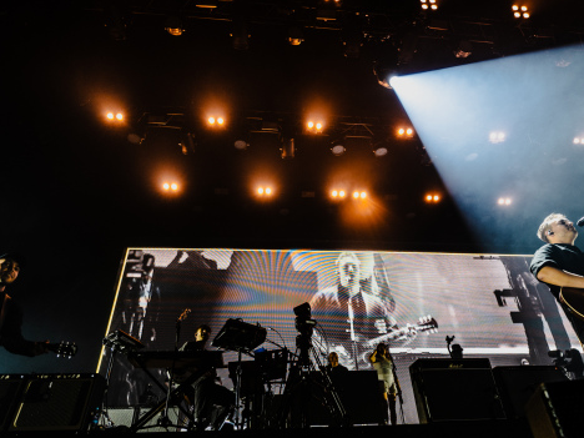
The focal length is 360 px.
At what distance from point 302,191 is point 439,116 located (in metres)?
2.86

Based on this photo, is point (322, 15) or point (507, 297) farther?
point (507, 297)

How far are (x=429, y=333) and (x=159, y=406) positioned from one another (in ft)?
16.4

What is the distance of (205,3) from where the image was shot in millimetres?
4893

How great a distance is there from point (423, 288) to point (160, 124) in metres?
5.74

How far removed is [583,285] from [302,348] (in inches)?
98.1

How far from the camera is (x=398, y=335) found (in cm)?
643

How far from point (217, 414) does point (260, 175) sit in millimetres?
4337

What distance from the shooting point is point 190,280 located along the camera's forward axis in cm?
710

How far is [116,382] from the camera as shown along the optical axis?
19.0 feet

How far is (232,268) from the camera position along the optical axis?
290 inches

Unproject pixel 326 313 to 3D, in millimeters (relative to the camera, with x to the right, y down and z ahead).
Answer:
(631, 1794, 6616)

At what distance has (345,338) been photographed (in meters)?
6.31

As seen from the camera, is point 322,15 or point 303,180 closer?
point 322,15

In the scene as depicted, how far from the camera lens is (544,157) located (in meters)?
7.01

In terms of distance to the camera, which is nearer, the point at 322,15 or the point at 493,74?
the point at 322,15

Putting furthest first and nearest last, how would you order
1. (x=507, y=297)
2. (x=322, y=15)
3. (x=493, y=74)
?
1. (x=507, y=297)
2. (x=493, y=74)
3. (x=322, y=15)

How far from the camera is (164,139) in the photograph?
6.53m

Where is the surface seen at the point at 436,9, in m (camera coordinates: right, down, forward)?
(1.94, -2.79, 5.12)

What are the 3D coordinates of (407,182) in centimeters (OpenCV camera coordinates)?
(234, -71, 742)

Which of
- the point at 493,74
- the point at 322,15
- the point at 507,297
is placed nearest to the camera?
the point at 322,15

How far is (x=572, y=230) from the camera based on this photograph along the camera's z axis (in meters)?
3.30

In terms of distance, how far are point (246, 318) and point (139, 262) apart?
259 centimetres
